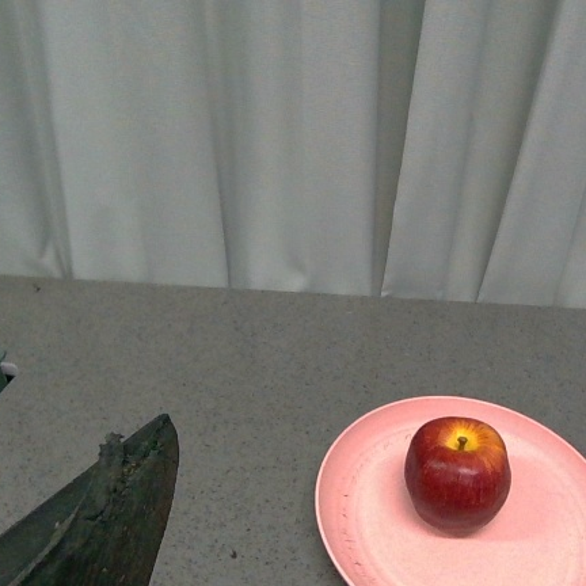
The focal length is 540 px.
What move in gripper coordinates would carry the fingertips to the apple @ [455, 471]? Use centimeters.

The gripper should go 6.2 centimeters right, 19.6 centimeters down and 19.0 centimeters forward.

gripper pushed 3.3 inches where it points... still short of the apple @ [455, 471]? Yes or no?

Yes

